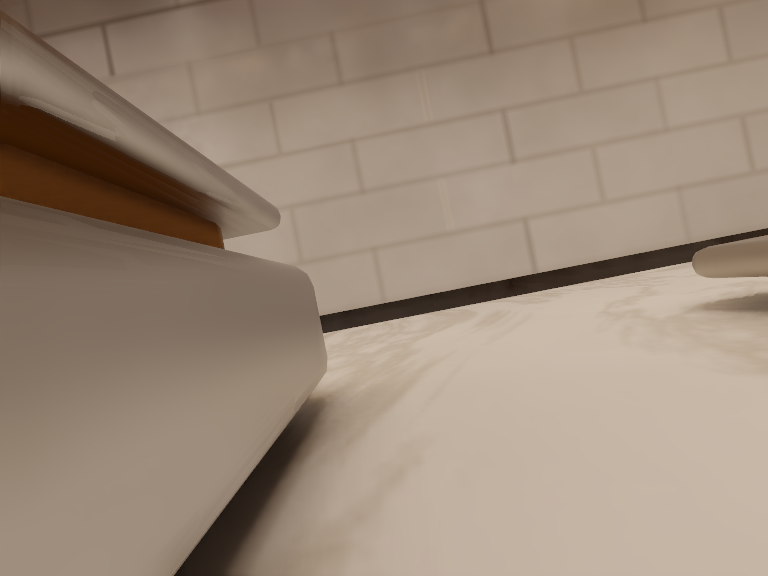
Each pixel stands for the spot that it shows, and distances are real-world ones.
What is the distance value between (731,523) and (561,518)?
0.03m

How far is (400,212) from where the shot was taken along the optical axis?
0.63m

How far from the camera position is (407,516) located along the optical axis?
7.9 cm

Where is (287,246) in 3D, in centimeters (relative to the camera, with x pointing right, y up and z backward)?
(-19.2, 8.3, -63.6)

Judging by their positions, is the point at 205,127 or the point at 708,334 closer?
the point at 708,334

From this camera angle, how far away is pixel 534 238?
24.67 inches

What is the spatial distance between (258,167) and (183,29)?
1.039 ft

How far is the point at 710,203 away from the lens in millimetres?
621

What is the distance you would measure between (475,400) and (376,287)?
1.630 ft

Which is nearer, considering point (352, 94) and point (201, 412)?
point (201, 412)

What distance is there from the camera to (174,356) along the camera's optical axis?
0.193 feet

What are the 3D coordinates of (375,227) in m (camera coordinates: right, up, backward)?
(-0.017, 0.120, -0.632)

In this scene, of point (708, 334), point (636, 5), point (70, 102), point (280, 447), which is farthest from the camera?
point (636, 5)

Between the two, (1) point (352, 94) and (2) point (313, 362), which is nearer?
(2) point (313, 362)

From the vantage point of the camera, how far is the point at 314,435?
13.8cm

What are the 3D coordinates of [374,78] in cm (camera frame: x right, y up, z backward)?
(-1.9, 41.5, -63.3)

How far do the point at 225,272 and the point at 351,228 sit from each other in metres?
0.56

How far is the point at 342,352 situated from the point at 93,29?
0.86m

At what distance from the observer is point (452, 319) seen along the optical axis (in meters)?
0.42

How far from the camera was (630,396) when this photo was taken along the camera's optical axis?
117 millimetres

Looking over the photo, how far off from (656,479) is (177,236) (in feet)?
0.52

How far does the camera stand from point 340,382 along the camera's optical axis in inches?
8.51

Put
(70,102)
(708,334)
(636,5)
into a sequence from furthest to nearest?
(636,5), (708,334), (70,102)
